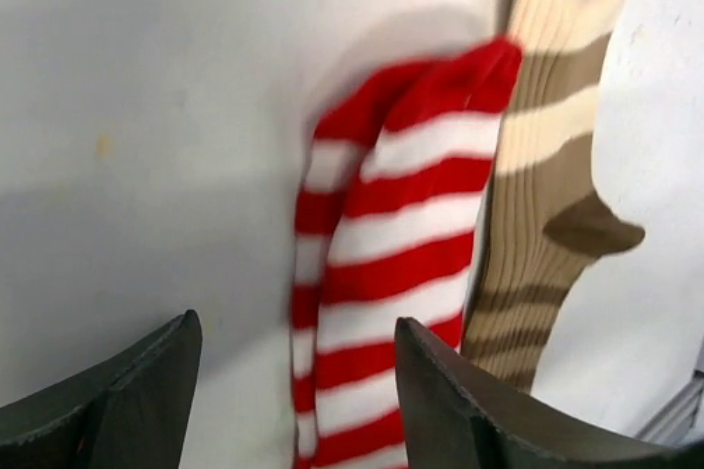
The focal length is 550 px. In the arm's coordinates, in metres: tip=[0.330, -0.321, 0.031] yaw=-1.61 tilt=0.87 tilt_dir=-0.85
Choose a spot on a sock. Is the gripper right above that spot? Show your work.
Sock: at (551, 226)
Going straight down, the gripper lands at: (250, 303)
Offset right in the picture ≈ 0.155 m
Offset up in the picture ≈ 0.002 m
Picture right, in the arm's axes = (cos(yaw), sin(yaw)) = (cos(-1.61), sin(-1.61)) = (-0.039, -0.999)
Picture up, in the arm's axes = (-sin(yaw), cos(yaw)) = (0.999, -0.039)
Move = offset right × picture right + offset up × picture up = 0.155 × (-0.039, -0.999) + 0.002 × (0.999, -0.039) = (-0.004, -0.155) m
Goal = tip + move = (0.330, -0.321) + (-0.004, -0.155) = (0.326, -0.476) m
Distance to move = √((-0.004)² + (-0.155)²) = 0.155 m
Lined up (within 0.02 m)? 0.155 ≥ 0.02, so no
